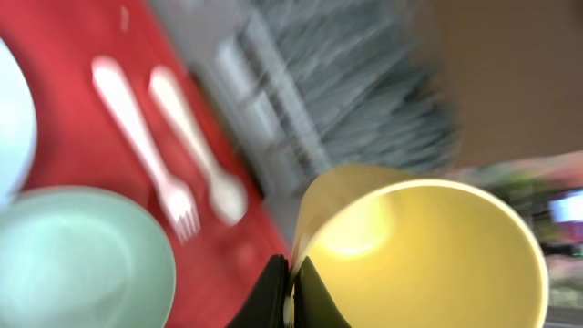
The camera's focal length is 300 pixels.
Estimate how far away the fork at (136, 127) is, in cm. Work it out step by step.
Physical size ≈ 16.2 cm
Edges: (97, 57), (195, 234)
Size in pixels = sqrt((195 - 97)^2 + (234 - 57)^2) = 202 px
Distance = focal length * physical size / size in pixels = 300 * 16.2 / 202 = 24.1 cm
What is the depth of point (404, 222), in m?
0.141
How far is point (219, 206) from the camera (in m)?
0.283
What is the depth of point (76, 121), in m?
0.210
